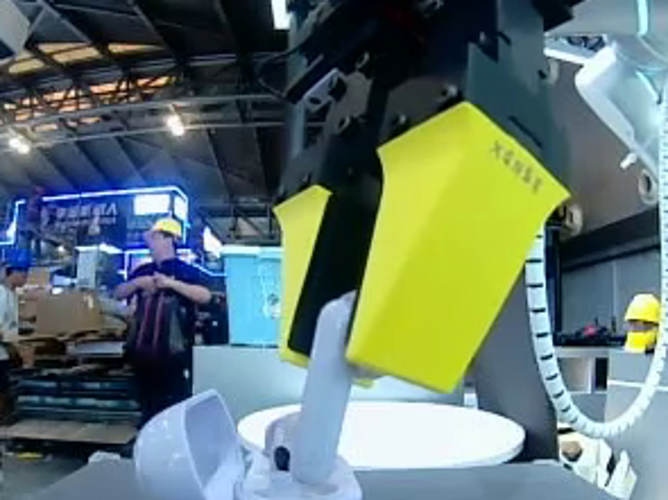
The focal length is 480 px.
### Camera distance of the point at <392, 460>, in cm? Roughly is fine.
About 70 centimeters.

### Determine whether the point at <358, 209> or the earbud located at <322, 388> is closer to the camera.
The earbud located at <322, 388>.

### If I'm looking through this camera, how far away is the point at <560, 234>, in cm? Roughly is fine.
About 619 centimeters.

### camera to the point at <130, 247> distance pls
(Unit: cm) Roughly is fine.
About 551 centimeters.

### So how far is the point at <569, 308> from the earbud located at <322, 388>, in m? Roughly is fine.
About 7.00 meters.

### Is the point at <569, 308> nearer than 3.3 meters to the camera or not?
No.

